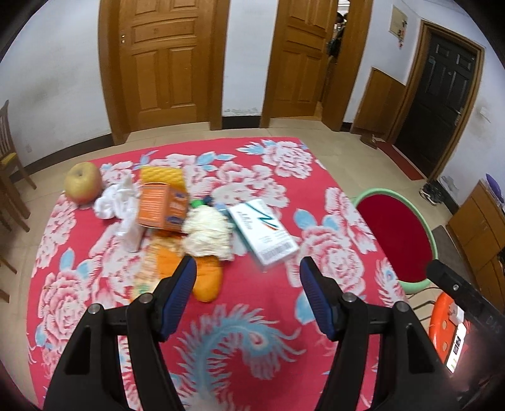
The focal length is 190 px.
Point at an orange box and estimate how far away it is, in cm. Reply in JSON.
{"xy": [163, 204], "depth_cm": 18.9}
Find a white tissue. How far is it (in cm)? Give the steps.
Position in the image: (209, 230)
Endpoints: (207, 206), (207, 255)
Apparent span = 255 − 206 = 49 px
Real span ≈ 5.1 cm
Distance = focal length × real span / apparent span = 190 × 5.1 / 49 = 19.8 cm
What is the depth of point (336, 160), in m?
1.486
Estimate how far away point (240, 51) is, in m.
1.108
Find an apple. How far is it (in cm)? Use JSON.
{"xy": [85, 181], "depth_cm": 21.3}
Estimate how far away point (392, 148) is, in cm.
199.6
